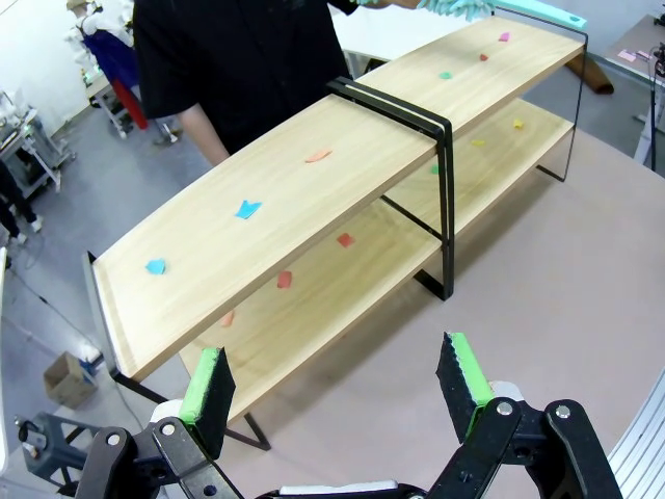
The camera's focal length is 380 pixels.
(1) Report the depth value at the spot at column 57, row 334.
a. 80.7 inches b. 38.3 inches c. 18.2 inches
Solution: a
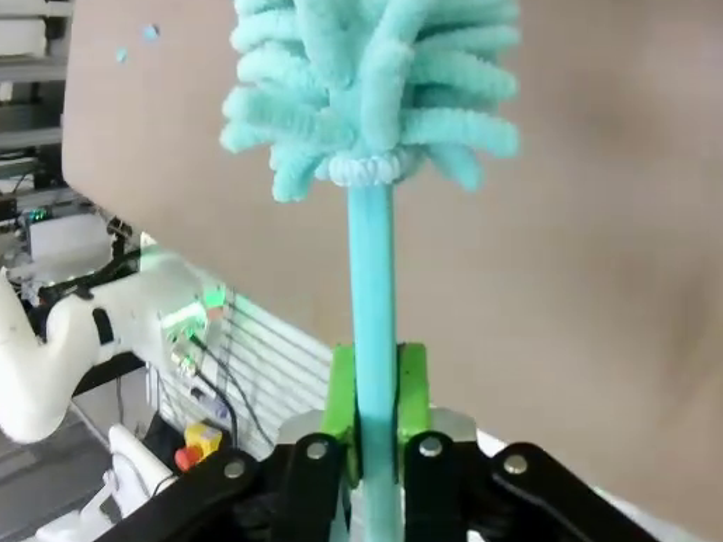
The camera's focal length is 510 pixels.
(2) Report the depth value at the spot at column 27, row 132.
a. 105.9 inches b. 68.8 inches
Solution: b
